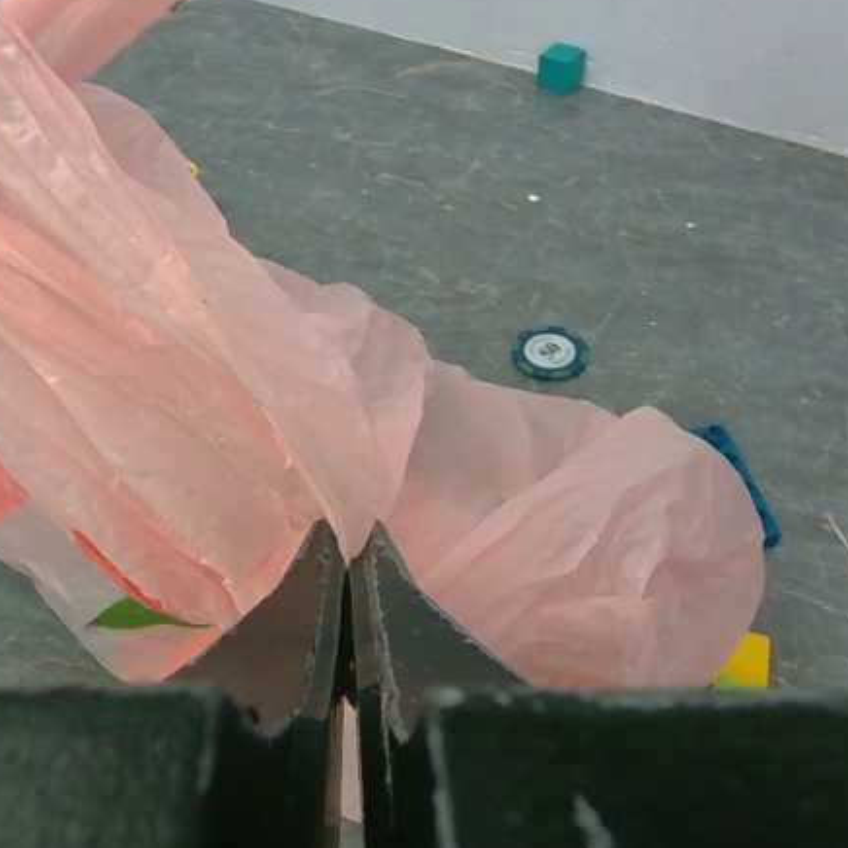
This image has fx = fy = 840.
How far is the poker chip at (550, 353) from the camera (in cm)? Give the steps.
True span ≈ 3.9 cm
Opposite edges: (512, 353), (588, 353)
Span in pixels = 588 − 512 = 76 px
Distance from the camera = focal length × true span ÷ span in pixels = 840 × 3.9 ÷ 76 = 43.1 cm
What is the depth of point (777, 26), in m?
0.528
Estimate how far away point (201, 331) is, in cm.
13.2
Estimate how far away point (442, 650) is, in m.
0.087
